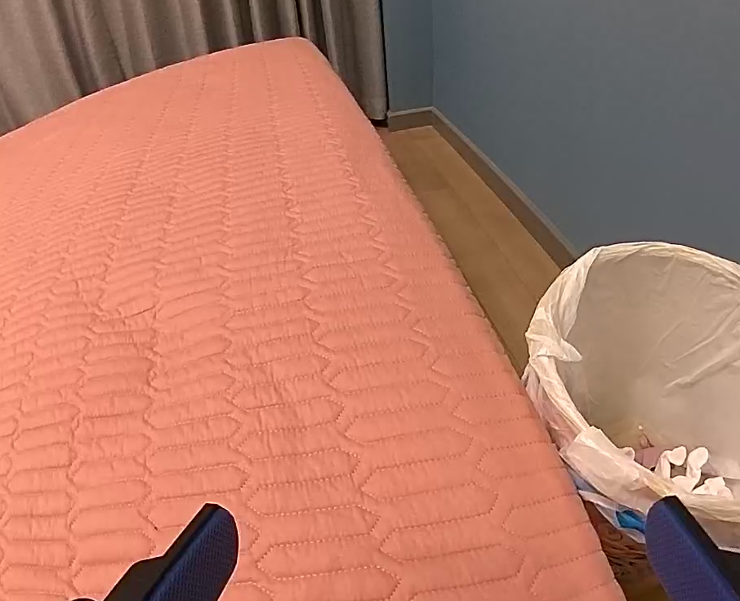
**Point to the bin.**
(684,357)

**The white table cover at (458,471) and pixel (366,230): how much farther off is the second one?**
not in frame

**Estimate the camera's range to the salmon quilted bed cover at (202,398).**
12.6 in

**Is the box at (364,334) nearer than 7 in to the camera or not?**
box not found

